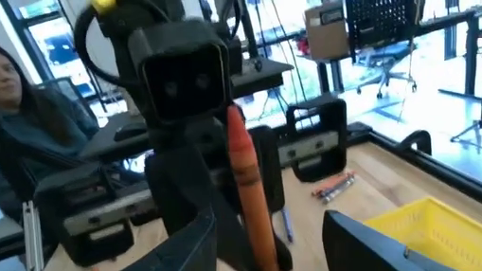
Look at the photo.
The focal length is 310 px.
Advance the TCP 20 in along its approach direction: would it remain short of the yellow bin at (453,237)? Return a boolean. False
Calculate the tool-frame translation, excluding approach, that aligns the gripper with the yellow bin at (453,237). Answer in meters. 0.237 m to the right; 0.147 m down
